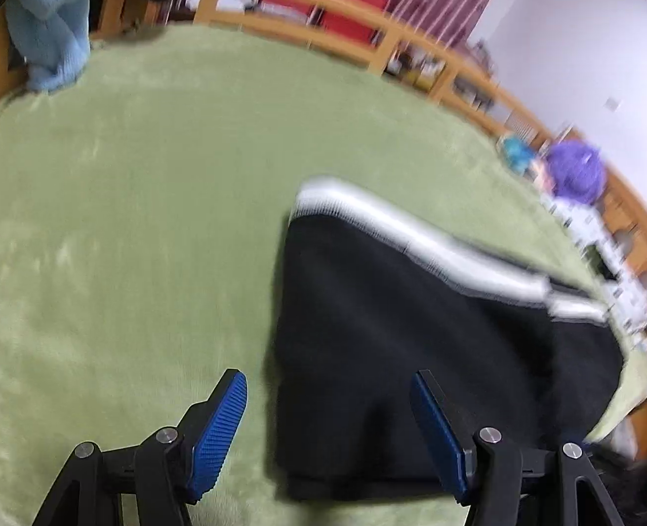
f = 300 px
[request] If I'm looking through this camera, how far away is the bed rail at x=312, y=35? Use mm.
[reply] 852 mm, roughly.
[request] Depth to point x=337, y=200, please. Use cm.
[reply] It's 24.5 cm away.
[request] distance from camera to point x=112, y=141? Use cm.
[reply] Approximately 26.9 cm.
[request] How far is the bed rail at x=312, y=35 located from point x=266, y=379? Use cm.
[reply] approx 111.2 cm
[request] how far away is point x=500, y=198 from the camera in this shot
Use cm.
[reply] The camera is 64.9 cm from point x=500, y=198.
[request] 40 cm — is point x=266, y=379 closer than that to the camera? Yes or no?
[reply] Yes
